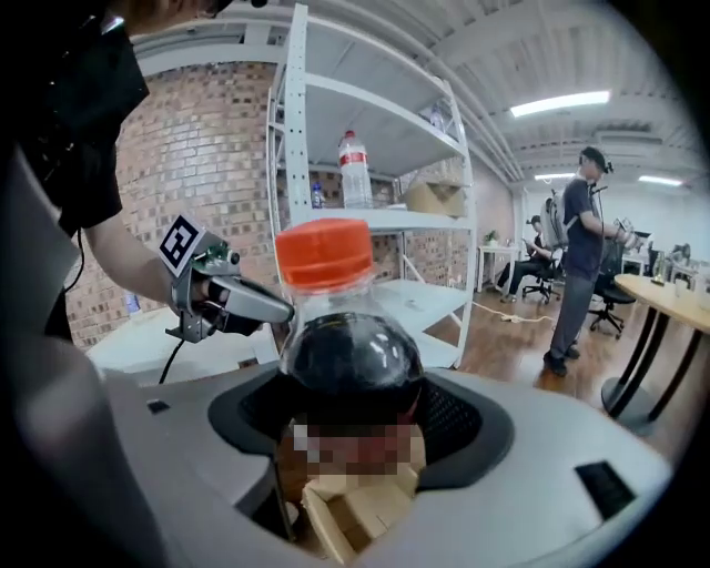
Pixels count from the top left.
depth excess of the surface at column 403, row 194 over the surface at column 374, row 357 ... 25.6 inches
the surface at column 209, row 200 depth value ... 25.9 inches
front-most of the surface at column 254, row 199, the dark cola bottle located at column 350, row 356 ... the dark cola bottle located at column 350, row 356
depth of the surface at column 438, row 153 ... 29.6 inches
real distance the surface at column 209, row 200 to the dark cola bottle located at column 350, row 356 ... 42.2 inches
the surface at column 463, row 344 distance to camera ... 40.5 inches
